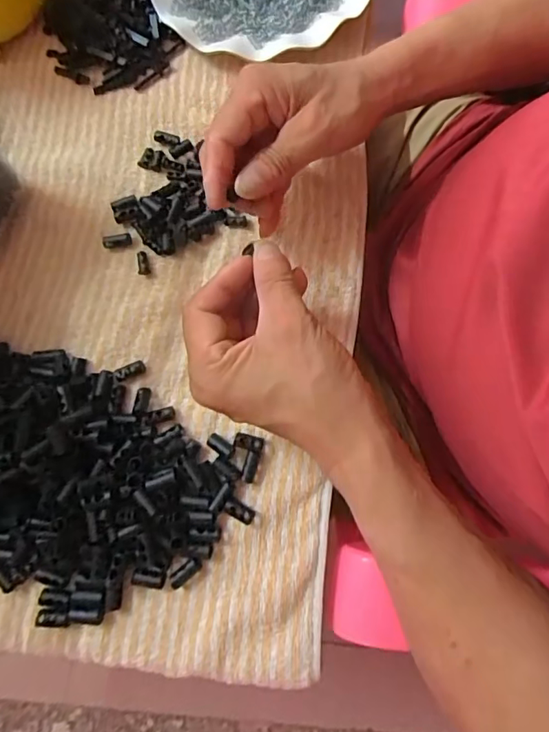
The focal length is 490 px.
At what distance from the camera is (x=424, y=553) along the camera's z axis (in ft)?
0.796

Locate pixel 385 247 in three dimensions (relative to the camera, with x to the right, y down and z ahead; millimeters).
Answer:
(91, -99, 370)

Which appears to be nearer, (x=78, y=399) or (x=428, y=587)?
(x=428, y=587)

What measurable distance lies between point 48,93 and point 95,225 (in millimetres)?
130

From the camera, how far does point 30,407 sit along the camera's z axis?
13.49 inches

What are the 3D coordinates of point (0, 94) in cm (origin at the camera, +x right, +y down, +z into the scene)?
(-22.3, -22.9, 39.8)

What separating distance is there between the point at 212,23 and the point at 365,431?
1.115 feet

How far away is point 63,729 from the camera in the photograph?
86.8cm

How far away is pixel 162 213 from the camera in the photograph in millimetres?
351

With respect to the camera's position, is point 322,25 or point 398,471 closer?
point 398,471

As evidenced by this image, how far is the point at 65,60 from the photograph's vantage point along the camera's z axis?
15.27 inches

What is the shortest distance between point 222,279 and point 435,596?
0.629 feet

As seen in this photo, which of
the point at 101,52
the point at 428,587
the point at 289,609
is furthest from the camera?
the point at 101,52

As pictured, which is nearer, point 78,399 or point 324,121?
point 324,121

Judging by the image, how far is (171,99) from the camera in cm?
37.4

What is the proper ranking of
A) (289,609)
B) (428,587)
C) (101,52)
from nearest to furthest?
(428,587) < (289,609) < (101,52)

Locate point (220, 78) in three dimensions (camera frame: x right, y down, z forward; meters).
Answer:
(-0.044, -0.240, 0.370)

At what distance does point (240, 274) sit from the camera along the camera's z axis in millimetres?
279

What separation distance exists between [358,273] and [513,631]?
21.9 centimetres

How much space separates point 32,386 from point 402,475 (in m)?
0.243

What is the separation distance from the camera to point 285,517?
33.6 centimetres

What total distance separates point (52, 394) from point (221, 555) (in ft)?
0.484

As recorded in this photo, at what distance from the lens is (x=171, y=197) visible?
0.355 m
